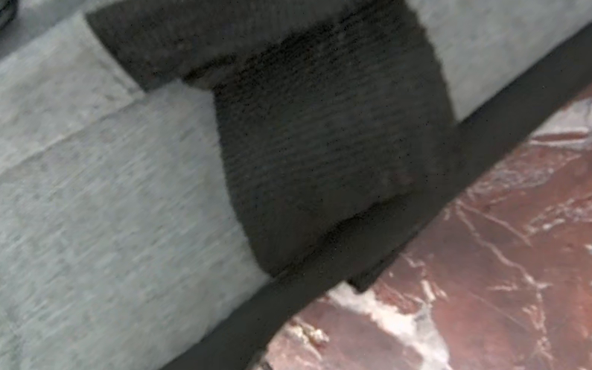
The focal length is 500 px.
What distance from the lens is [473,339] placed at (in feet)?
0.452

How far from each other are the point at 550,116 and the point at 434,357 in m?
0.064

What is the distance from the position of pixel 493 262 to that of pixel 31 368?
0.115 metres

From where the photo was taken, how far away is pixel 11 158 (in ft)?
0.314

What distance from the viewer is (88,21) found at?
88 mm

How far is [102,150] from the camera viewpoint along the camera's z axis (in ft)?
0.330

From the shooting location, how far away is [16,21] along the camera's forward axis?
0.300 ft

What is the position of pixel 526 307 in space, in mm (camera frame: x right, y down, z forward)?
(59, 29, 137)

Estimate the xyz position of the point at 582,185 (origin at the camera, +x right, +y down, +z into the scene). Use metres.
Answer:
(0.072, 0.000, 0.133)

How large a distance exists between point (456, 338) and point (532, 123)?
0.055 m

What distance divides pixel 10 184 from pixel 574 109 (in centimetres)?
13.2

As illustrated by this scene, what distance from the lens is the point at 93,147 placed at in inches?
3.92

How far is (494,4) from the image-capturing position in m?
0.116

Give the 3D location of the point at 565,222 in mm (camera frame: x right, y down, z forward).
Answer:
(68, 9, 134)

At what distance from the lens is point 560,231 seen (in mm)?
134

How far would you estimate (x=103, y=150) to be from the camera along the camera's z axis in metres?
0.101

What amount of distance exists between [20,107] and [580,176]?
5.17 inches
